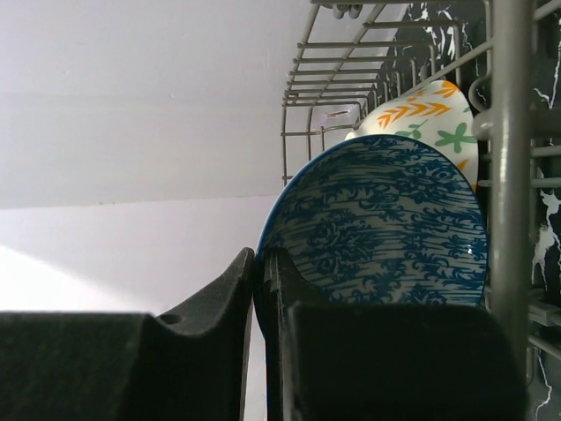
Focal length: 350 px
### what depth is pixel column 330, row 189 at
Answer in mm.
approximately 169 mm

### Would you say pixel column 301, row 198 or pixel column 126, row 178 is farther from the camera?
pixel column 126, row 178

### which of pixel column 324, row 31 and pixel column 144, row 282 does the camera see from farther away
pixel column 144, row 282

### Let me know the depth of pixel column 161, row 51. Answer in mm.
approximately 352 mm

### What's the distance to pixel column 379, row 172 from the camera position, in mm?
approximately 173 mm

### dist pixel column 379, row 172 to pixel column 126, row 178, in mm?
approximately 635 mm

